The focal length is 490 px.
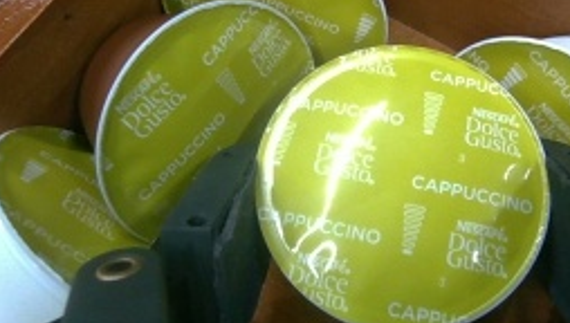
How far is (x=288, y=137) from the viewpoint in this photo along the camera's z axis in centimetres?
8.3

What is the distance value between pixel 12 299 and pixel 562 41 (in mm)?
113

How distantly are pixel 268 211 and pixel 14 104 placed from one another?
0.05 metres

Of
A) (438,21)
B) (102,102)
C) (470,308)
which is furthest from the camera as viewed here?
(438,21)

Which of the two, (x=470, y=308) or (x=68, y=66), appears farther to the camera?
(x=68, y=66)

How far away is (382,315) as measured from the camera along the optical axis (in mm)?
75

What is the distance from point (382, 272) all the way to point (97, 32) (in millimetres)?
75

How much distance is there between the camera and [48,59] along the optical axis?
3.83 inches

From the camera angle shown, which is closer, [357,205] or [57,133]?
[357,205]

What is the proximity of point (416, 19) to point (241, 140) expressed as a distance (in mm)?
65

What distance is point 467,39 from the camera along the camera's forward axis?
4.98 inches

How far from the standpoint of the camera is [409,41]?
0.445ft

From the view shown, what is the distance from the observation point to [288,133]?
3.28 inches

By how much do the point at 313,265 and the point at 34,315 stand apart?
0.04 meters

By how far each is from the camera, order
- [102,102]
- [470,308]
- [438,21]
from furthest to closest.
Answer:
[438,21], [102,102], [470,308]

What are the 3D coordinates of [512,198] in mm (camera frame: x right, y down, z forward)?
(37, 6, 75)

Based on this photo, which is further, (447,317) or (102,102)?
(102,102)

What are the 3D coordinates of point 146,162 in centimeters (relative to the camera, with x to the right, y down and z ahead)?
(-2.4, 0.0, 9.1)

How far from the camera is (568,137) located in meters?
0.08

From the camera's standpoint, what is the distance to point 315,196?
8.0 centimetres

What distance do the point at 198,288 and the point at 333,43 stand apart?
0.216 feet

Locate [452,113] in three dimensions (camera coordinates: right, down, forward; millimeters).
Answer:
(28, -8, 77)

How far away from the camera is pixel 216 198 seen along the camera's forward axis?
75 mm
